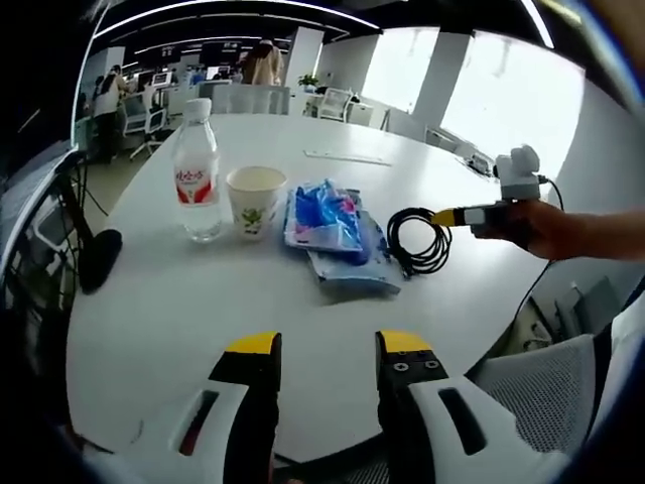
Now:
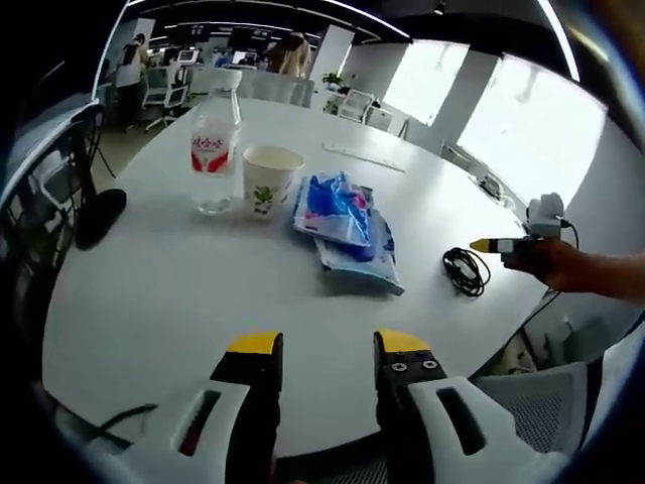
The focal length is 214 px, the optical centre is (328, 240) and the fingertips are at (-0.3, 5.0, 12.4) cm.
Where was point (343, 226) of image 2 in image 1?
[333, 235]
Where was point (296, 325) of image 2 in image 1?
[297, 336]
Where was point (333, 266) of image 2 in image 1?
[328, 276]
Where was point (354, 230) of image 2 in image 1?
[344, 237]
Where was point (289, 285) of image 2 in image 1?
[288, 301]
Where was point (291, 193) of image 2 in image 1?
[279, 209]
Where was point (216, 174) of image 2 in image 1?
[203, 204]
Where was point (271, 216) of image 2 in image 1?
[262, 235]
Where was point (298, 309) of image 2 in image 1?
[298, 321]
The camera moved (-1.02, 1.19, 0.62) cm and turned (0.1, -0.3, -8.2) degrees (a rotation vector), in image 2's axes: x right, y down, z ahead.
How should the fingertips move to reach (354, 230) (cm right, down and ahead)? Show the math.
Match in image 1: (344, 237)
Lens distortion: small
Without the rotation = (344, 237) rotated by (-0.1, 0.3, 8.2) degrees = (345, 240)
Shift in y = 240 - 230 = 10 px
Pixels from centre = 240 - 240 = 0 px
Depth = (focal length * move down - pixels from centre * move ahead) / shift = (214 * 1.19 - 0 * 0.62) / 10 = (254.66 - 0) / 10 = 254.66 / 10 = 25.5 cm
Right of the camera = (x - centre x) * depth / focal length = (354 - 328) * 25.5 / 214 = 3.1 cm
Down from the camera = (y - centre y) * depth / focal length = (230 - 240) * 25.5 / 214 = -1.2 cm
From the fingertips = (right, down, depth) - fingertips = (3.1, -1.2, 25.5) - (-0.3, 5.0, 12.4) = (3.4, -6.2, 13.1) cm
Is that point where the fingertips would close? no
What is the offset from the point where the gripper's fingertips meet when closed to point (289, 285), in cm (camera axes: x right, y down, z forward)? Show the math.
Match in image 1: (288, 301)
Lens distortion: small
Without the rotation = (288, 301) rotated by (-0.1, 0.3, 8.2) degrees = (281, 295)
Shift in y = 295 - 285 = 10 px
Pixels from centre = 295 - 240 = 55 px
Depth = (focal length * move down - pixels from centre * move ahead) / shift = (214 * 1.19 - 55 * 0.62) / 10 = (254.66 - 34.1) / 10 = 220.56 / 10 = 22.1 cm
Right of the camera: about -4.2 cm
Down from the camera: about 4.8 cm
From the fingertips = (right, down, depth) - fingertips = (-4.2, 4.8, 22.1) - (-0.3, 5.0, 12.4) = (-3.9, -0.2, 9.7) cm
Is that point where the fingertips would close? no
